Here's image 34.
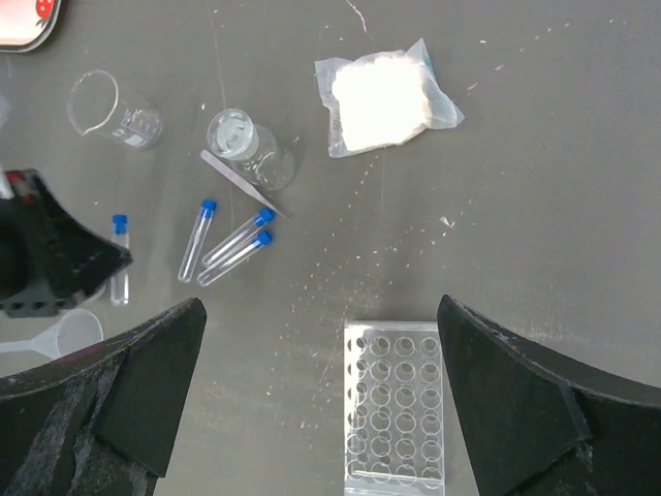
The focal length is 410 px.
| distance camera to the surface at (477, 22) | 0.358 metres |
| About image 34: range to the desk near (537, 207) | 0.330 metres |
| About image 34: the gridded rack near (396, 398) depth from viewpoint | 0.341 metres |
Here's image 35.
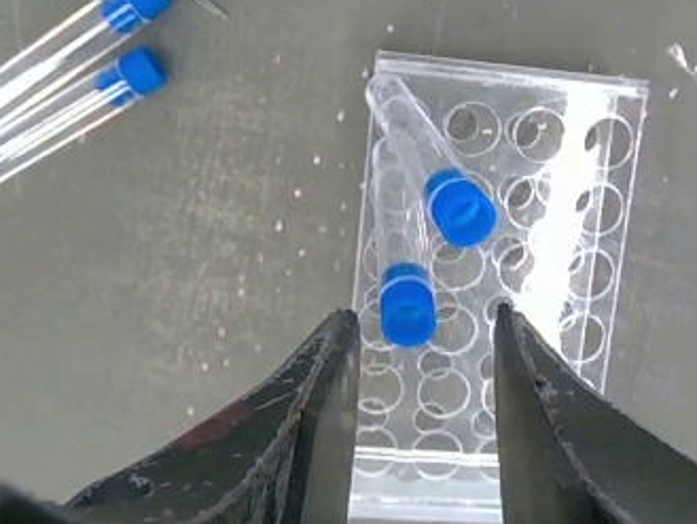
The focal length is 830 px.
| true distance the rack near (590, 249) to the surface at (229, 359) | 0.121 metres |
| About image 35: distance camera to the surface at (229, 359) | 0.274 metres |
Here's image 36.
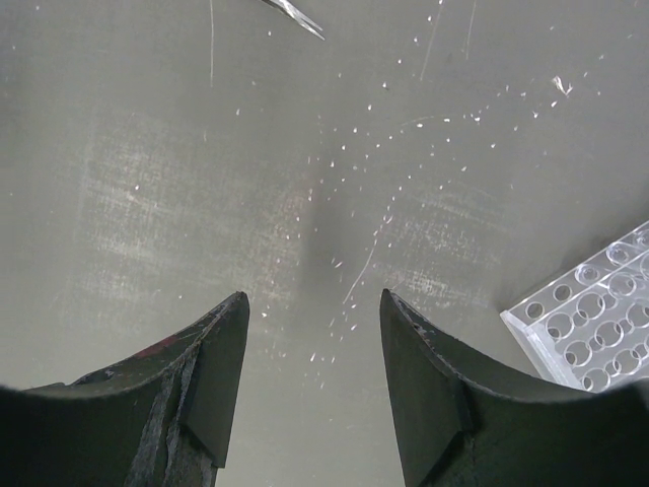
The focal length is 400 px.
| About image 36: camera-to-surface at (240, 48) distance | 0.230 metres |
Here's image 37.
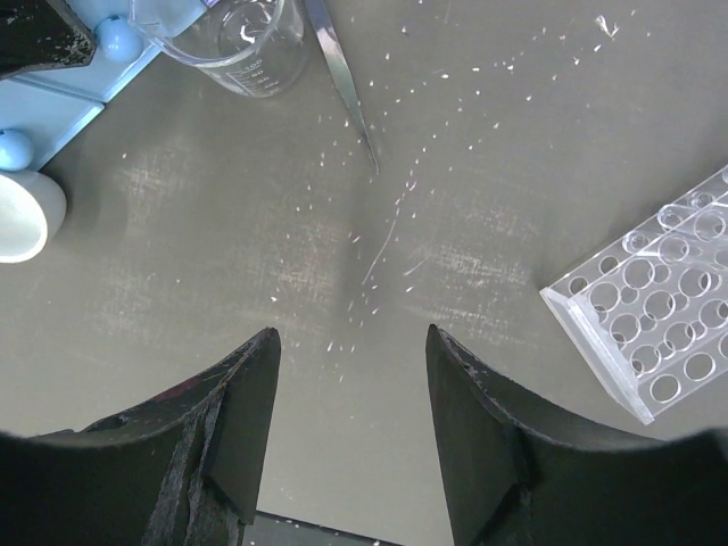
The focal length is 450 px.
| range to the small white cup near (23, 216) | 0.212 metres |
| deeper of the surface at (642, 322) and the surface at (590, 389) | The surface at (590, 389) |
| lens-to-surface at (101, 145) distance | 0.240 metres |
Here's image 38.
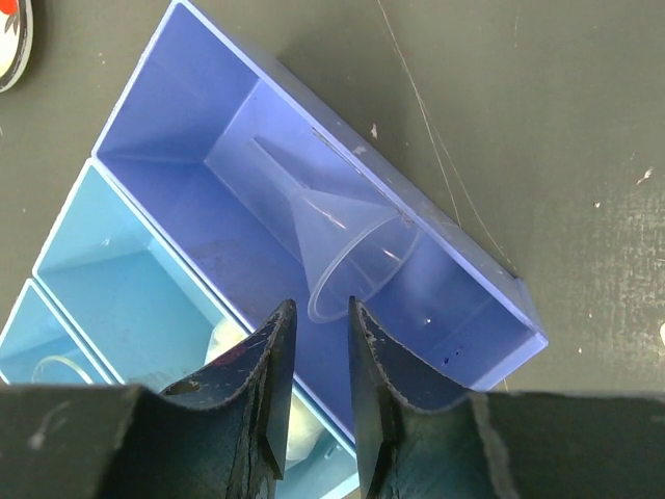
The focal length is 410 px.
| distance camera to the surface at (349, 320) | 0.141 metres |
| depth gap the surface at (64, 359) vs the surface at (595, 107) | 0.032 metres |
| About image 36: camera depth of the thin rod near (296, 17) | 0.226 metres |
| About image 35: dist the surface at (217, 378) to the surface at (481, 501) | 0.092 metres |
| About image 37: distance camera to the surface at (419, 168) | 0.235 metres |
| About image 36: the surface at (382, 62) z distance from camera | 0.227 metres |
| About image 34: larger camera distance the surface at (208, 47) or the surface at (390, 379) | The surface at (208, 47) |
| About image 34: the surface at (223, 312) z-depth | 0.390 metres |
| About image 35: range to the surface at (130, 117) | 0.257 metres |
